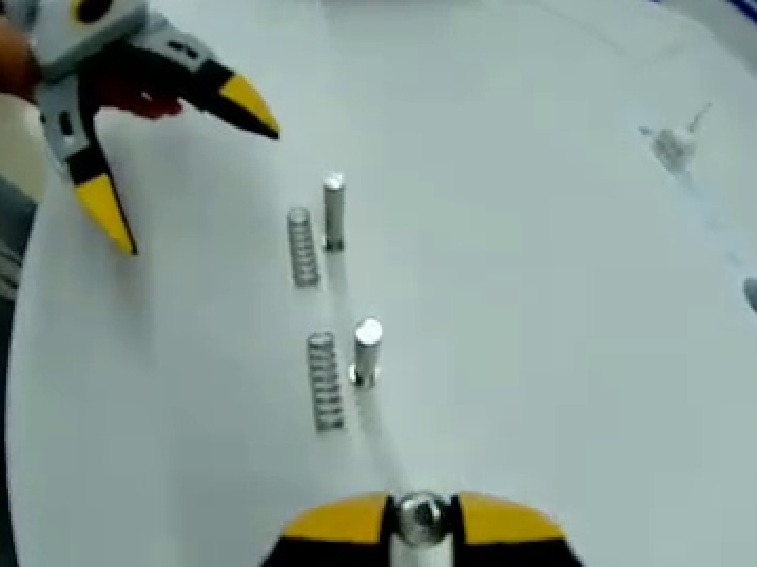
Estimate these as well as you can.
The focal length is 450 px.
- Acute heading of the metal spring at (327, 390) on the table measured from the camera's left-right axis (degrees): 82°
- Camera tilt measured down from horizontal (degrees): 59°
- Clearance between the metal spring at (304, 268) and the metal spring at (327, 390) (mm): 35 mm
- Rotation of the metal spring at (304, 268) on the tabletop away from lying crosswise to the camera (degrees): 77°
